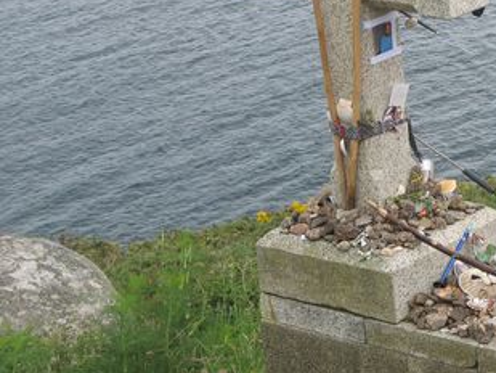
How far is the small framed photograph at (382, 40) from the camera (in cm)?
1503.0
